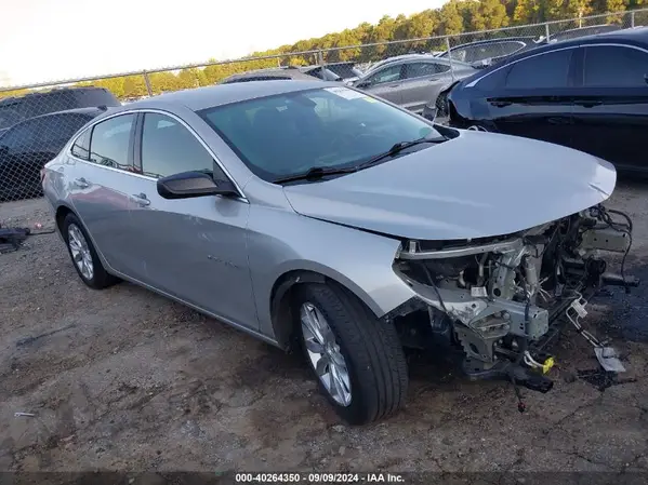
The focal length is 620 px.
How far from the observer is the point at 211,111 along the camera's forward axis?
392 centimetres

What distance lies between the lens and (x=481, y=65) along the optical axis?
43.7ft

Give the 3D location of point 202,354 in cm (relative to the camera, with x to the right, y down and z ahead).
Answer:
(-84, 78, 427)

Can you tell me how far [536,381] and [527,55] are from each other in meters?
5.00

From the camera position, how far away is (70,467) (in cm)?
329

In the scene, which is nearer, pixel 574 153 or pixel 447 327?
pixel 447 327

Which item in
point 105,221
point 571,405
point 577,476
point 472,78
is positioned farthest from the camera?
point 472,78

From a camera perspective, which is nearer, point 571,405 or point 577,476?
point 577,476

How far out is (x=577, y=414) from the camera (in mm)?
3052

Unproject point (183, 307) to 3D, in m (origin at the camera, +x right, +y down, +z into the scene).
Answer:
(-1.16, 0.53, 5.10)

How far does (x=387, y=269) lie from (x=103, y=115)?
341 centimetres

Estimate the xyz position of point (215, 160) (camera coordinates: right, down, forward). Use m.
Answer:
(-0.63, -0.48, 3.58)

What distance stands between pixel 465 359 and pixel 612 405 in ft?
2.68

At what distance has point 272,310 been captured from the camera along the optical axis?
3402 millimetres

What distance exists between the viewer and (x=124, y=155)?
4542mm

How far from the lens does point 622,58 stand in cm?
603

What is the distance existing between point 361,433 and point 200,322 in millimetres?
2017

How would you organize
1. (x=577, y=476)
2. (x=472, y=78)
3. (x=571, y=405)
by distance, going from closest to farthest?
(x=577, y=476), (x=571, y=405), (x=472, y=78)

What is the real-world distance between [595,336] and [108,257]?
371 centimetres

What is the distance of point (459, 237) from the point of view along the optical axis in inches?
105

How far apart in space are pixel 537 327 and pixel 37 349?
12.6ft

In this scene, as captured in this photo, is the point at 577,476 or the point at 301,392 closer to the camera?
the point at 577,476

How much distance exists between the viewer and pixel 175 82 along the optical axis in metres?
16.6
